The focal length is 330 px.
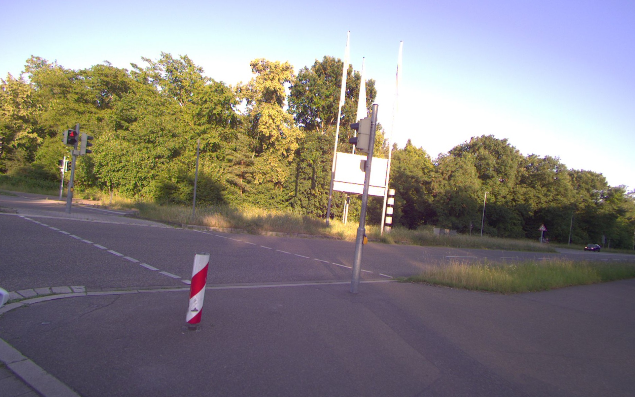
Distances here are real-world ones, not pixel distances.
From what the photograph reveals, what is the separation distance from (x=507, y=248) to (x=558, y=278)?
2000 cm

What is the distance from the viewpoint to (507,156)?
2786 inches

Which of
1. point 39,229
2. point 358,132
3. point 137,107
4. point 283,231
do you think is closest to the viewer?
point 358,132

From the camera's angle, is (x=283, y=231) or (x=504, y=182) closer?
(x=283, y=231)

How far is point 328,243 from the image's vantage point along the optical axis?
14.3 m

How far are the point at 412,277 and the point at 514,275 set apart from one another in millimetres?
2859

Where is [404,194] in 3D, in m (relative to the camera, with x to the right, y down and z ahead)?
(17.55, -0.76, 66.81)

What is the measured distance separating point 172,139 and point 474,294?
35296mm

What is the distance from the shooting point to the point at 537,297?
7842 mm

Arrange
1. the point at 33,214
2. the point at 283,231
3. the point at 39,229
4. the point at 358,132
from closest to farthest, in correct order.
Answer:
the point at 358,132, the point at 39,229, the point at 33,214, the point at 283,231

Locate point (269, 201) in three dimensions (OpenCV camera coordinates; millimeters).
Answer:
(-5656, 340, 38883)

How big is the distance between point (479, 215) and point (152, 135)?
58.5m

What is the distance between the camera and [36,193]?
31.0 m

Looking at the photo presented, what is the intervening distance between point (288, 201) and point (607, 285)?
130 feet

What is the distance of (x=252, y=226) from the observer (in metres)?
14.4

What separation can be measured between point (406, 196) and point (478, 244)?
131 ft

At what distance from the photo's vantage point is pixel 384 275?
8676mm

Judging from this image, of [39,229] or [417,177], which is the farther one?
[417,177]

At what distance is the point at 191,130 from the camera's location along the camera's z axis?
1704 inches

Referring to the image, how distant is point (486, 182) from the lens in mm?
69923

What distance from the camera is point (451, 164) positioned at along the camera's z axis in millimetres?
60769

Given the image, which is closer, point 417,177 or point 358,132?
point 358,132

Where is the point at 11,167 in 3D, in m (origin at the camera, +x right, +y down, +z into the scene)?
(-39.78, -3.80, 43.65)
